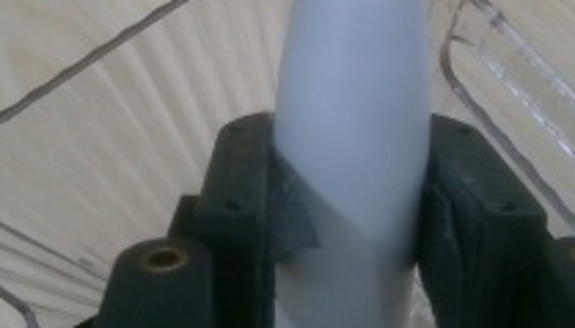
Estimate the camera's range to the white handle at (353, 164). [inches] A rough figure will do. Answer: roughly 3 in
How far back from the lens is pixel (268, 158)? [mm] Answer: roughly 89 mm
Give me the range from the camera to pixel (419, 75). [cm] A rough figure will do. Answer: roughly 8 cm
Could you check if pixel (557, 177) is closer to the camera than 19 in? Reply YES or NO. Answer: YES
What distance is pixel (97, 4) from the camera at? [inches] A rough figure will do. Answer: roughly 9 in
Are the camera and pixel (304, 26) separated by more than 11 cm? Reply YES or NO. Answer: NO
